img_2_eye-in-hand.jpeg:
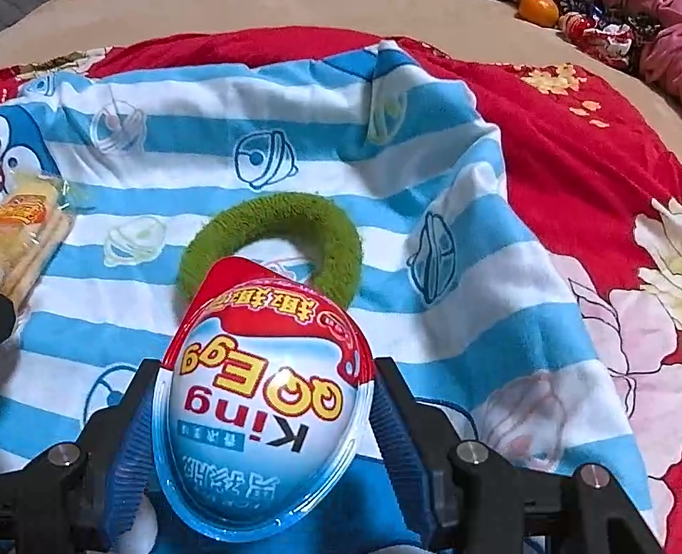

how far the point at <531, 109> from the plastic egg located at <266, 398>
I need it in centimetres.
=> 25.7 centimeters
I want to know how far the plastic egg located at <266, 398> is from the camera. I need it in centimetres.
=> 8.2 centimeters
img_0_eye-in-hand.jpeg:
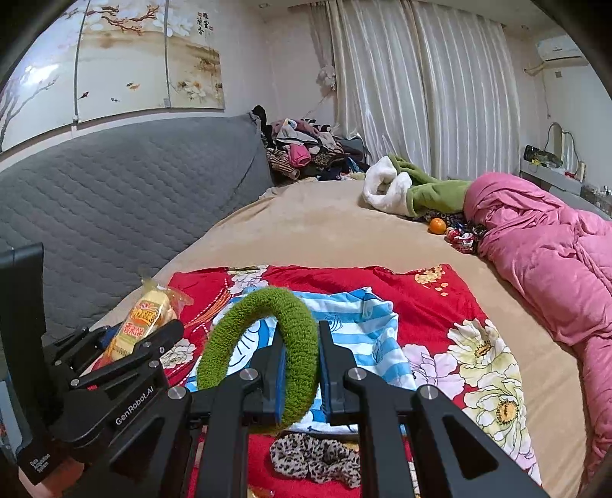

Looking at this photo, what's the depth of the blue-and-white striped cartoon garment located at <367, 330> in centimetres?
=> 39.9 centimeters
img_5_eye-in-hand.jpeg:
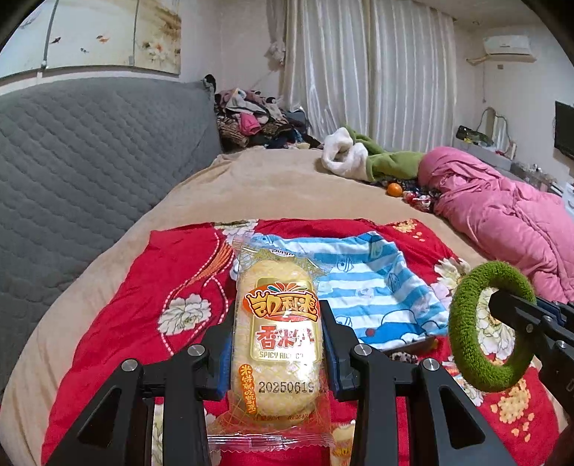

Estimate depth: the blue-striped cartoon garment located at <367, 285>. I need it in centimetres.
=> 41.5 centimeters
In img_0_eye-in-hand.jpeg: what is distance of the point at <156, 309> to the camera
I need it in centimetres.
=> 16.3 centimeters
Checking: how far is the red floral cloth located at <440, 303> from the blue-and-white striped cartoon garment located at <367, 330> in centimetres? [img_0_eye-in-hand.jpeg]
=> 16.2 centimeters
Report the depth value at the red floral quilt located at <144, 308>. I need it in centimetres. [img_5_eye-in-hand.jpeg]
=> 32.4 centimeters
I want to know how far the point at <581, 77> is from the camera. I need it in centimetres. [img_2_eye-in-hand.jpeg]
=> 33.3 centimeters
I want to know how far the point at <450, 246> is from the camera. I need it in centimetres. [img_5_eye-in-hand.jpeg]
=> 55.0 centimeters
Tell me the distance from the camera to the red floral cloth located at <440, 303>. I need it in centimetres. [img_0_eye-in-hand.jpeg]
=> 40.7 centimeters
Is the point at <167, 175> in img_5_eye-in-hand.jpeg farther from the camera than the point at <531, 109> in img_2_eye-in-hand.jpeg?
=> Yes
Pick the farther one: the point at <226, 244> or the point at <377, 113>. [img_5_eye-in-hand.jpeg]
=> The point at <377, 113>
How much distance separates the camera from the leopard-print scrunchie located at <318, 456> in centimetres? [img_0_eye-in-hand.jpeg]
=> 21.6 centimeters
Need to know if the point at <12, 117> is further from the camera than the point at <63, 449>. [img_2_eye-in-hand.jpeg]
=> Yes
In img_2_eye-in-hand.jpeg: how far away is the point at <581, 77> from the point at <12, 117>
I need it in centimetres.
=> 45.9 centimeters
